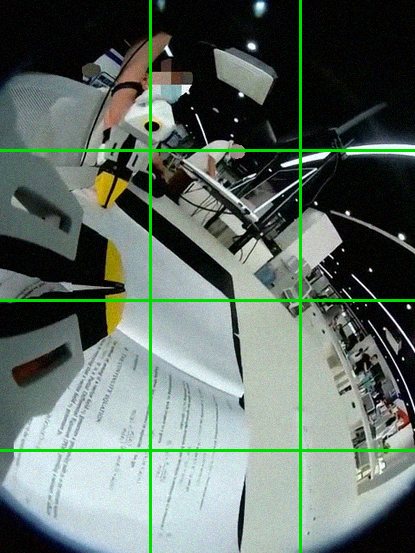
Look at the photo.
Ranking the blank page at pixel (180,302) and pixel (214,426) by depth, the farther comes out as the blank page at pixel (180,302).
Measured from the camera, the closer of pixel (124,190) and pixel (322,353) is pixel (124,190).
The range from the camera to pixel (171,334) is 152 mm.
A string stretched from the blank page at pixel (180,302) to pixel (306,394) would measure 341 mm.
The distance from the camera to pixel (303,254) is 3865 mm.
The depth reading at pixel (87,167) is 257 mm.
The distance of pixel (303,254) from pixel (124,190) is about 4400 mm.
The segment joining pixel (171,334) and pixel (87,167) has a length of 363 mm.
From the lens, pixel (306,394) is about 292 mm away.
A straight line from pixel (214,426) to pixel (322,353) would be 875 mm long.
